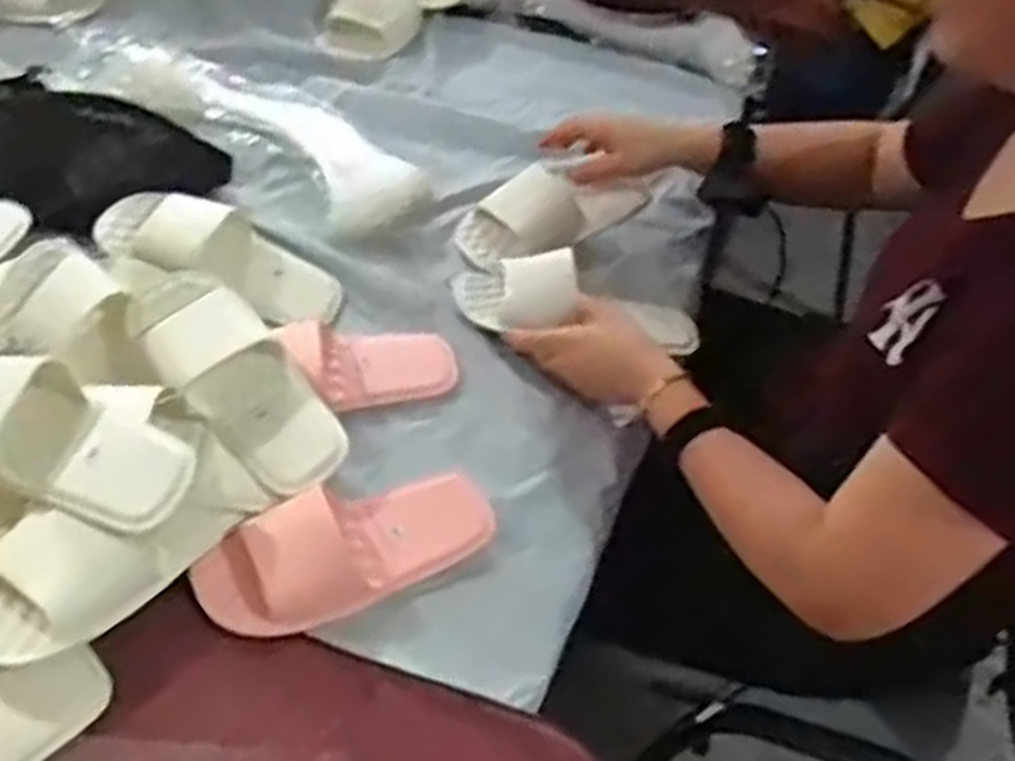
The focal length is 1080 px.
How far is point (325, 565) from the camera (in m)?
0.810
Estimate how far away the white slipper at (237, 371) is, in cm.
91.6
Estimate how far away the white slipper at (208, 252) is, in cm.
103.3
